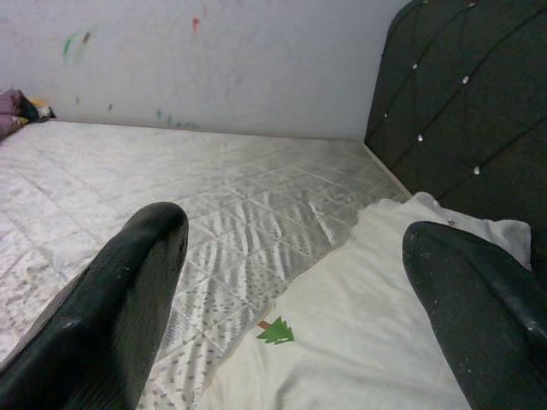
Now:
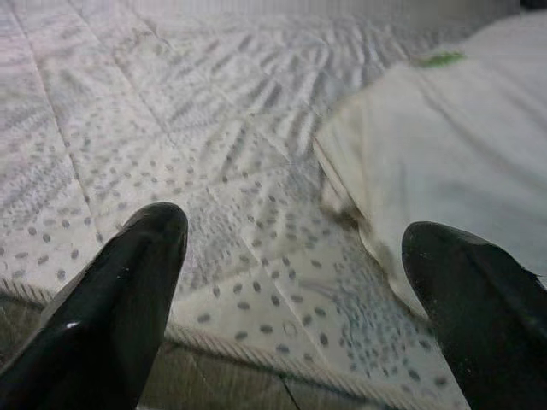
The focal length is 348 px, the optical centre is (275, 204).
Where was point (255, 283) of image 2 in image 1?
out of view
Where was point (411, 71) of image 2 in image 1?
[263, 355]
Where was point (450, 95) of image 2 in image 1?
[289, 390]
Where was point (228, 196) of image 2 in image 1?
out of view
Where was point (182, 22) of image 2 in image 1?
[78, 241]
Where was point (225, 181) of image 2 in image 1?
out of view
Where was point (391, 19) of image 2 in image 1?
[268, 184]
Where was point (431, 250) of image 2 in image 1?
on the gripper
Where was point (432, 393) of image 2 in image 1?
out of view
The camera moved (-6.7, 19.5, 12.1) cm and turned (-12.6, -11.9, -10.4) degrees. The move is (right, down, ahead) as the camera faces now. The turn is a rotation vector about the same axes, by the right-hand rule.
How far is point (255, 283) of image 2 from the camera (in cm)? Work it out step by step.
In image 1: out of view, so can't triangulate
Depth: about 25.5 cm
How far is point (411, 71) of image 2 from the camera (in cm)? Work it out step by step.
In image 1: (263, 355)
Lens distortion: small
Without the rotation = (263, 355) rotated by (12.6, 11.9, 10.4) degrees = (315, 274)
Parallax in y = 274 - 71 = 203 px
Pixels from centre = 274 - 204 = 70 px
Depth = (focal length * move down - pixels from centre * move ahead) / parallax = (348 * 19.5 - 70 * 12.1) / 203 = (6786 - 847) / 203 = 5939 / 203 = 29.3 cm
